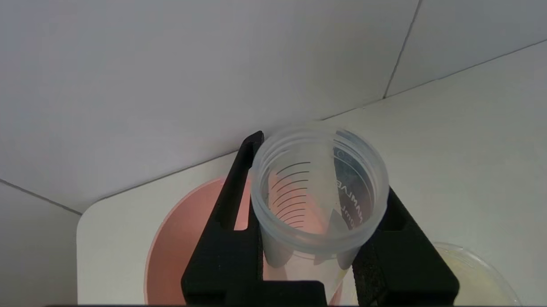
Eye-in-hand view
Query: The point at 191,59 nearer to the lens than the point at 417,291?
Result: no
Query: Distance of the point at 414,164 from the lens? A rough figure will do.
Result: 329 millimetres
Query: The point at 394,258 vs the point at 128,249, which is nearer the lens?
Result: the point at 394,258
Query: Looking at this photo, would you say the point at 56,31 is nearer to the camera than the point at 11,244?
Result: yes
